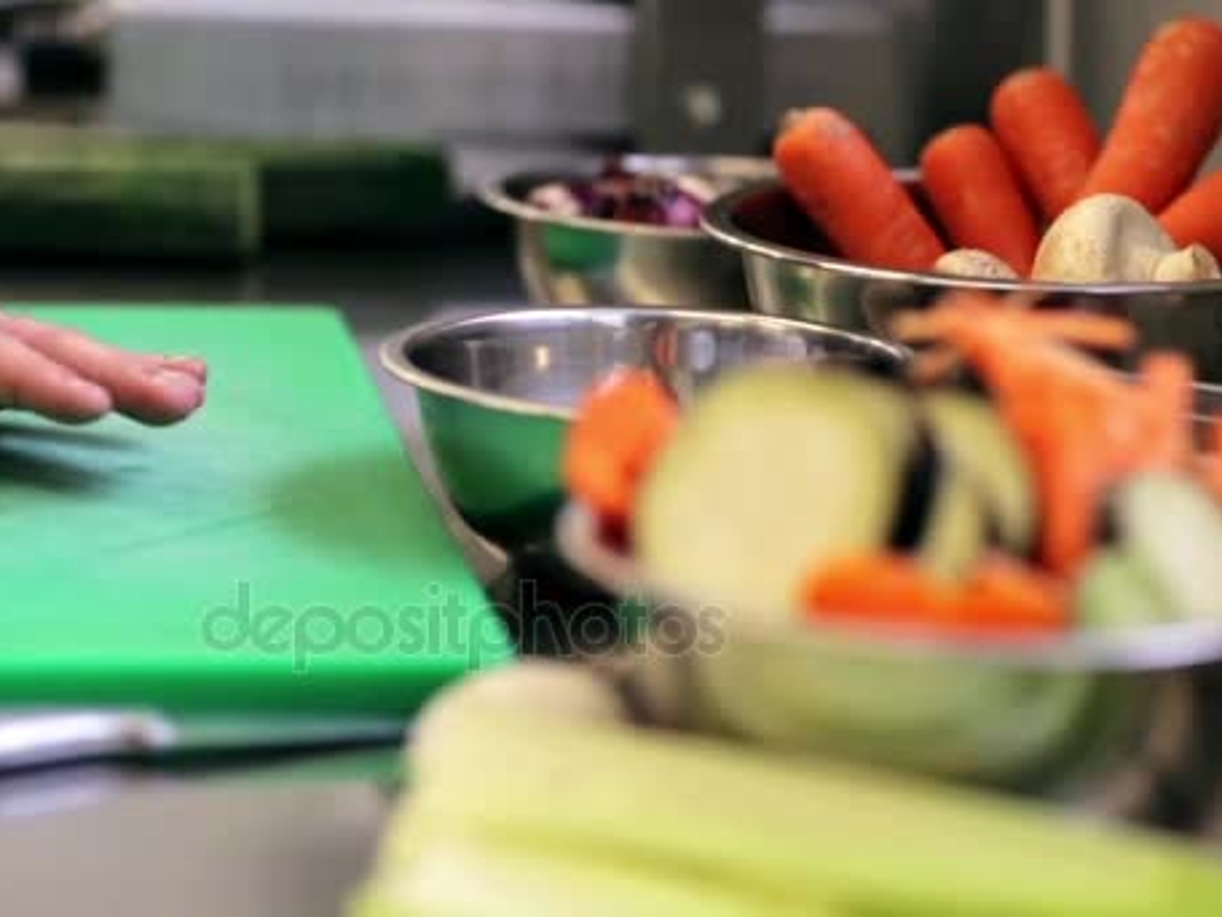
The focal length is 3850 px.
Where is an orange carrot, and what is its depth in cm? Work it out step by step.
Pixel: (933, 596)
Opposite edges: (805, 588), (1067, 604)
Size in the image = sqrt((1067 - 805)^2 + (604 - 588)^2) = 262 px
True size ≈ 6.6 cm
Distance = focal length * true size / size in the image = 3850 * 6.6 / 262 = 97.0 cm
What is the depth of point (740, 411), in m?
0.996
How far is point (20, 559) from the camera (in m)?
1.394
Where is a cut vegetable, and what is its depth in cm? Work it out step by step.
Pixel: (773, 483)
Opposite edges: (647, 572), (904, 398)
Size in the image = sqrt((904 - 647)^2 + (572 - 398)^2) = 310 px
True size ≈ 8.0 cm
Distance = focal length * true size / size in the image = 3850 * 8.0 / 310 = 99.4 cm
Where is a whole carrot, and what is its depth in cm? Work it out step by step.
Pixel: (1169, 113)
Opposite edges: (1124, 194), (1217, 25)
Size in the image = sqrt((1217 - 1124)^2 + (194 - 25)^2) = 193 px
True size ≈ 7.9 cm
Distance = focal length * true size / size in the image = 3850 * 7.9 / 193 = 157.6 cm
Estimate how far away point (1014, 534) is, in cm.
100.0
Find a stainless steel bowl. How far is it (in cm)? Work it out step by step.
Pixel: (548, 379)
Opposite edges: (424, 433), (896, 347)
Size in the image = sqrt((896 - 424)^2 + (433 - 347)^2) = 480 px
True size ≈ 18.3 cm
Distance = focal length * true size / size in the image = 3850 * 18.3 / 480 = 146.8 cm
